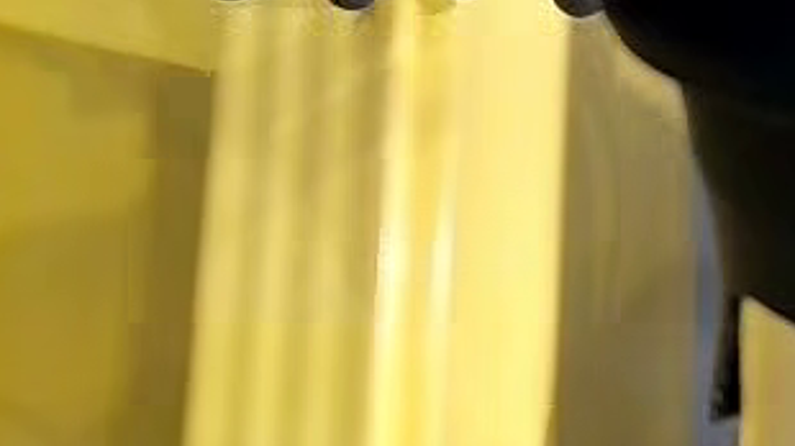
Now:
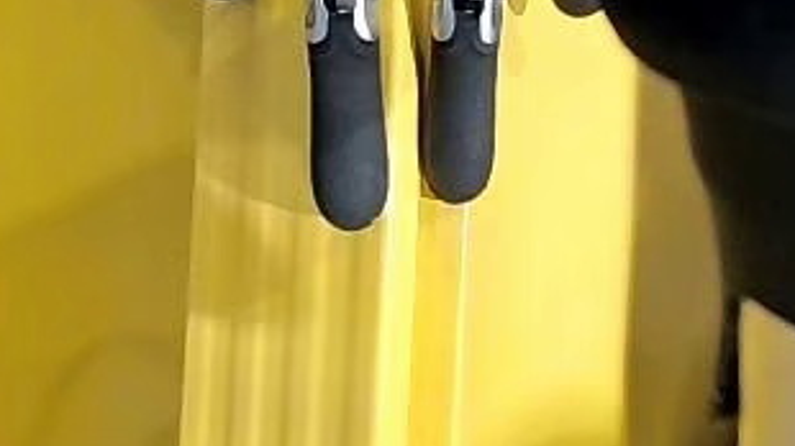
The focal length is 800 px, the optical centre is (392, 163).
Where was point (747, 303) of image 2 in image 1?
on the gripper
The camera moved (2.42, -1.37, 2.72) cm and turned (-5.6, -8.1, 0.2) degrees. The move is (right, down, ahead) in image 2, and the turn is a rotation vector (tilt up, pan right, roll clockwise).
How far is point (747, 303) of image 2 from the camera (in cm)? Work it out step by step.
In image 1: it moves with the camera, so can't triangulate
Depth ≈ 7.2 cm
